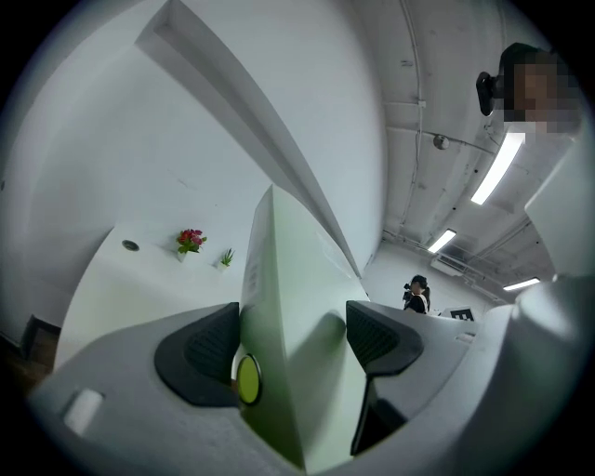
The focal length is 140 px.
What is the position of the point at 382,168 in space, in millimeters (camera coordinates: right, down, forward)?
(1355, -1083, 1918)

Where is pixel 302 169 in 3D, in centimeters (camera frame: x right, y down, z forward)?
(3.0, -41.8, 82.9)

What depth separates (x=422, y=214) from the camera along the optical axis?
2.739m

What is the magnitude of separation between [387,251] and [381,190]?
118.84 inches

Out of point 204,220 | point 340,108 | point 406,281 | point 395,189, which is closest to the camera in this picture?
point 204,220

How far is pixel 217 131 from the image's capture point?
19.20 inches

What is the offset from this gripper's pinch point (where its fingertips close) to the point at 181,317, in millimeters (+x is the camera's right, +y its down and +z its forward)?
(-64, -14, -59)

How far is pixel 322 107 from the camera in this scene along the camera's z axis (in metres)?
0.643

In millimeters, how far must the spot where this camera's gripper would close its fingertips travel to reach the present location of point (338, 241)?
1803

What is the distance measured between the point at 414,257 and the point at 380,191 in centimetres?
341.2

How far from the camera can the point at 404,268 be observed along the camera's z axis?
396.9 cm

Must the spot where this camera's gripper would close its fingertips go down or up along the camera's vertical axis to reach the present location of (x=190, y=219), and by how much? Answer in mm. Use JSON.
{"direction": "up", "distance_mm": 128}

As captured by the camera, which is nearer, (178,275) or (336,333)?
(336,333)

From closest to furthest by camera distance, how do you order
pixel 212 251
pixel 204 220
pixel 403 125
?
pixel 204 220 < pixel 212 251 < pixel 403 125

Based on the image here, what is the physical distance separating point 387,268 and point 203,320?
5.237 meters

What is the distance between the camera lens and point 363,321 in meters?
0.065

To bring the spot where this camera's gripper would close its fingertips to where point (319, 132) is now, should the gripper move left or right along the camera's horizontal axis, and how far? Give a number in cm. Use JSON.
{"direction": "right", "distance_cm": 11.9}

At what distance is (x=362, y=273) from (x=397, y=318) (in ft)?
14.070

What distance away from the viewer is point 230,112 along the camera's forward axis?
48.4 cm

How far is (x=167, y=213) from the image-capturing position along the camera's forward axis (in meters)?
0.463

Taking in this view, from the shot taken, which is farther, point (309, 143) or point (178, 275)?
point (309, 143)

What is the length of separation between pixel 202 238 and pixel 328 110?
1.017m

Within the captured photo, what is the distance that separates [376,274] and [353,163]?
421.5 cm

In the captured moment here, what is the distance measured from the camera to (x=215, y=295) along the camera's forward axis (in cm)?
69.9

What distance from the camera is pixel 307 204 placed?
1.138 m

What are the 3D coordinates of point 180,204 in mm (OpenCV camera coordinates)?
(-504, -135, 495)

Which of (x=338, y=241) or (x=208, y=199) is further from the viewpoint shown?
(x=338, y=241)
